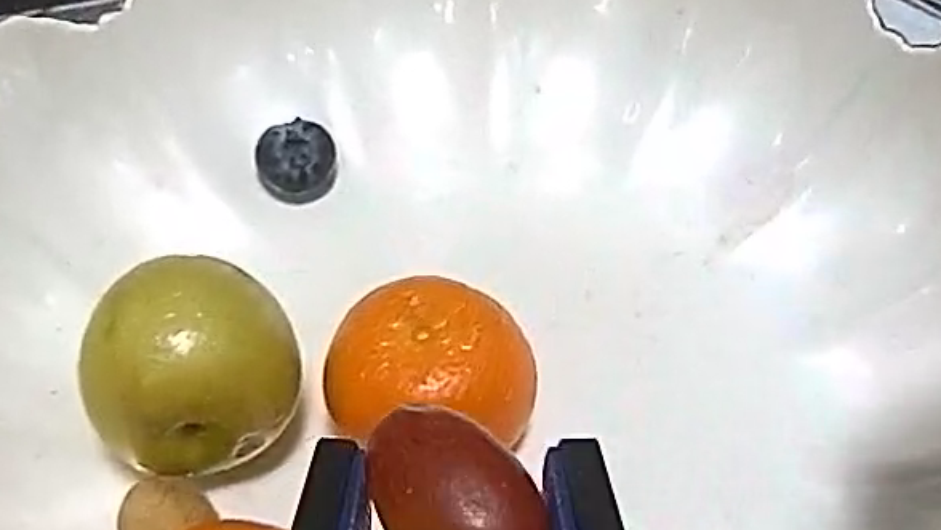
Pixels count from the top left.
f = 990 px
In a horizontally flipped print of this photo, which half, left or right, should you tell a friend to check for the blueberry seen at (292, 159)?
right

Which vertical line of a 3x3 composition grid lies farther from the blueberry: left or right?
right

